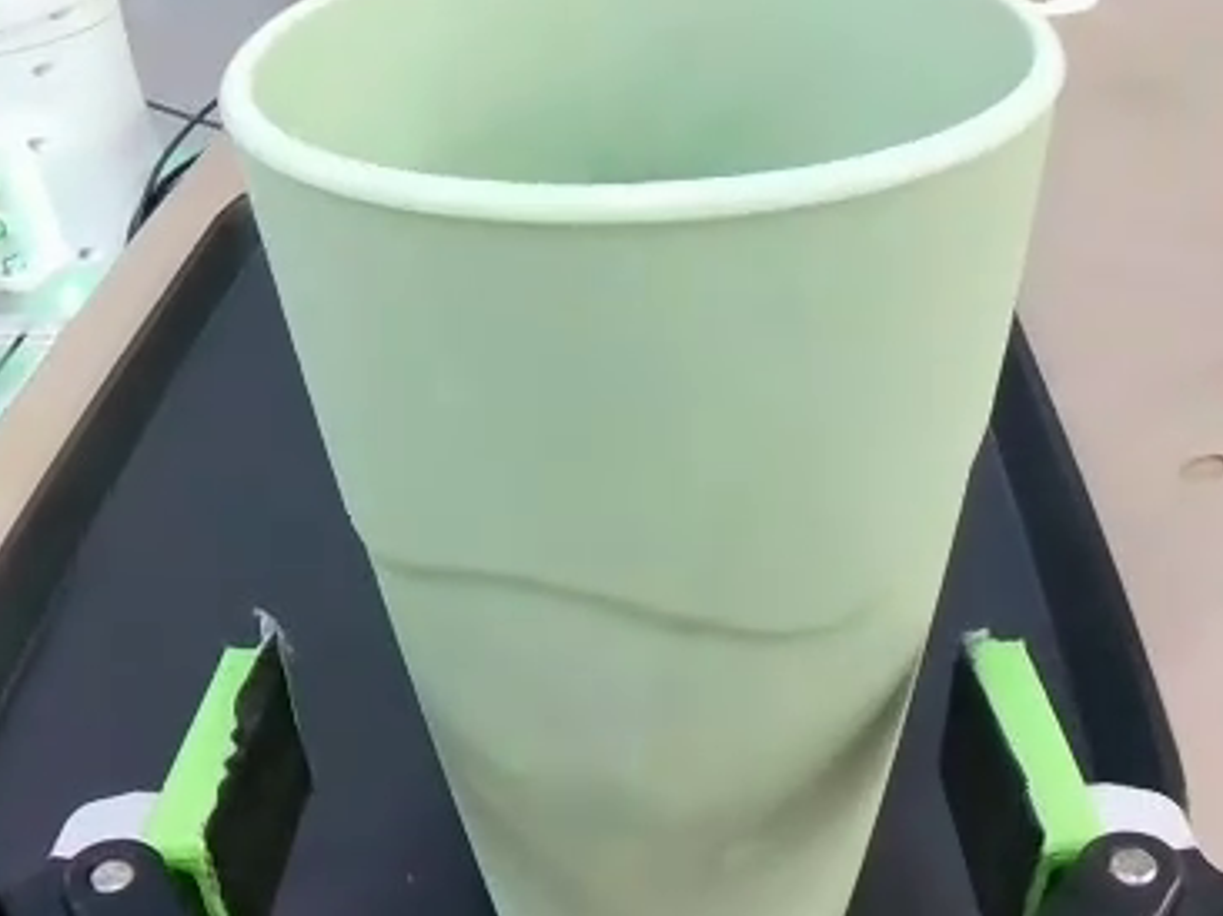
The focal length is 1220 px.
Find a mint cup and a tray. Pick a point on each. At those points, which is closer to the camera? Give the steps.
Mint cup: pixel (646, 215), depth ≈ 9.0 cm
Tray: pixel (185, 509), depth ≈ 30.6 cm
Comparison: 9.0 < 30.6
Closer: mint cup
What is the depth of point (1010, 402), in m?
0.310
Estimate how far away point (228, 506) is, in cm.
30.7
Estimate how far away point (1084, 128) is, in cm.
47.4
